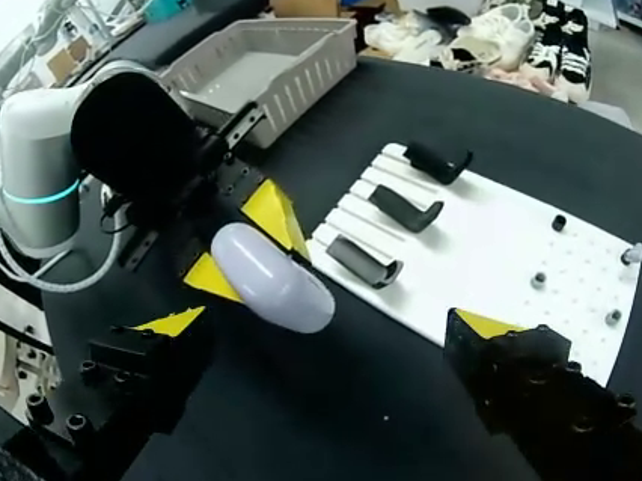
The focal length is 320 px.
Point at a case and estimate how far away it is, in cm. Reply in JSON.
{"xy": [273, 278], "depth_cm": 11.2}
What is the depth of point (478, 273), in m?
0.23
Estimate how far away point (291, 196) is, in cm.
35.4
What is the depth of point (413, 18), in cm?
91.6
